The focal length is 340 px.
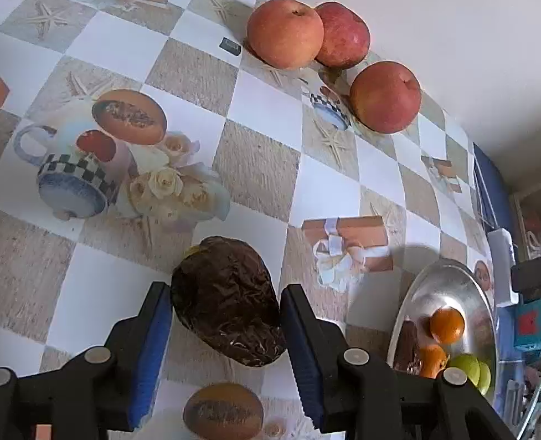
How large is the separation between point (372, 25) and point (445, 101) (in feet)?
0.633

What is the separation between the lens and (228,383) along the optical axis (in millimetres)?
190

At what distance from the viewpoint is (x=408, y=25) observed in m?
0.387

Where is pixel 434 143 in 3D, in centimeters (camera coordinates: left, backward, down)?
(-24.0, -44.2, -10.5)

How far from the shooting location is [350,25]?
315 millimetres

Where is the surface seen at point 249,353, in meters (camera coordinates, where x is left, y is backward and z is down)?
(0.007, -0.119, 0.049)

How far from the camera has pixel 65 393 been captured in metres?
0.056

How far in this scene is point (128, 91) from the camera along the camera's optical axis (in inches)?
8.32

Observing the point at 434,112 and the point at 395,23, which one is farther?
the point at 434,112

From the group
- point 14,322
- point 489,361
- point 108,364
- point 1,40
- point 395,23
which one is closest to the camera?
point 108,364

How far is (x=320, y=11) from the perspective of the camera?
315mm

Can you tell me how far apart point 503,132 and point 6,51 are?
0.733 meters

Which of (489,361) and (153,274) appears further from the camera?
(489,361)

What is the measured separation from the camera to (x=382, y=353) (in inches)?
10.39

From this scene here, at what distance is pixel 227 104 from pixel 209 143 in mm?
41

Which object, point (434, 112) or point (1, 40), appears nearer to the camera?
point (1, 40)

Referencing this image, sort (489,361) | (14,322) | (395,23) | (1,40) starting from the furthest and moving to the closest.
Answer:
(395,23) > (489,361) > (1,40) > (14,322)

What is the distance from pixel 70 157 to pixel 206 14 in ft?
0.679

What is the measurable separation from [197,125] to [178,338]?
146 mm

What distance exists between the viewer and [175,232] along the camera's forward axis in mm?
204

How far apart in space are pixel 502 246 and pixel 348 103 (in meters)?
0.330

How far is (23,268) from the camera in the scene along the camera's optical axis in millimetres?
147

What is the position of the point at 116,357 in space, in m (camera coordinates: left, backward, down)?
(0.036, -0.072, 0.034)
